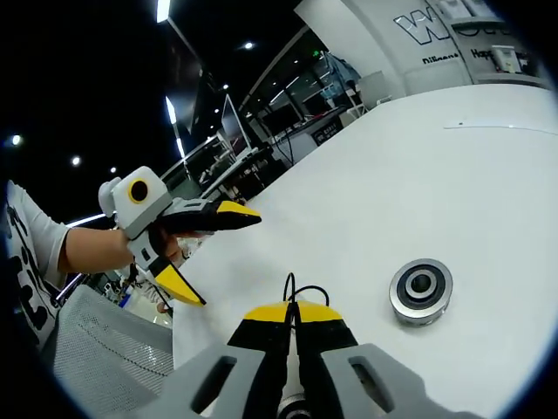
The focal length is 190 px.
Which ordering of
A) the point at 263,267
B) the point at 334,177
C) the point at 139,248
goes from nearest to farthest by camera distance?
the point at 139,248 < the point at 263,267 < the point at 334,177

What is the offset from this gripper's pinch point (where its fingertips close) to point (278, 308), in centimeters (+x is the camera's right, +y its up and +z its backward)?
(-0.8, 1.3, 3.7)

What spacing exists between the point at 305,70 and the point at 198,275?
4033 mm

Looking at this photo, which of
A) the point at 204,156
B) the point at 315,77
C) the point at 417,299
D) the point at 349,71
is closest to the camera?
the point at 417,299

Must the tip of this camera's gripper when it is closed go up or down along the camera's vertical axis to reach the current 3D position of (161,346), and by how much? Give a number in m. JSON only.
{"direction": "down", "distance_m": 0.142}

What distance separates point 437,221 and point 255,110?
530.9 cm

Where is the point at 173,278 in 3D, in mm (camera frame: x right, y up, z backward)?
(-99, -55, -132)

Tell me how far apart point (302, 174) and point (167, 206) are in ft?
1.122

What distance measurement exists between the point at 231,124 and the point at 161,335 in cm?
75.6

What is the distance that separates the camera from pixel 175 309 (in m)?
0.262

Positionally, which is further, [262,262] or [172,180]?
[172,180]

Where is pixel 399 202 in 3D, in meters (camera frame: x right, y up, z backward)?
(0.122, 0.014, -0.174)

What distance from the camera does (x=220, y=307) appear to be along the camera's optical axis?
0.666ft

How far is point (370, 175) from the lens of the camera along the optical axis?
257mm

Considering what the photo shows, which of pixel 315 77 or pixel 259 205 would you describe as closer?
pixel 259 205

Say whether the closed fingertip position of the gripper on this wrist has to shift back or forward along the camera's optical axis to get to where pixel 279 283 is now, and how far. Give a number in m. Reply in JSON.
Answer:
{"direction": "forward", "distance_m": 0.060}

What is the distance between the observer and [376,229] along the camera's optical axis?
0.544ft

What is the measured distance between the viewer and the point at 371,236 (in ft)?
0.533

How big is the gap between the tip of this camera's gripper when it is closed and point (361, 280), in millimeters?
56

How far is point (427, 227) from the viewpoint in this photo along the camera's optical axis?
12.5cm

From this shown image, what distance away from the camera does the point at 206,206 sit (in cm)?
19.2

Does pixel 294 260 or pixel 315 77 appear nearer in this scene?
pixel 294 260

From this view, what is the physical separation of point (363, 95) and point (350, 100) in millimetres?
200

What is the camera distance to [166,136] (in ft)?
11.617

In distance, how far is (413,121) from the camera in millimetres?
333

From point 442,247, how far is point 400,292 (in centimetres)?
5.8

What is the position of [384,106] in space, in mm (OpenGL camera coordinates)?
(462, 512, -669)
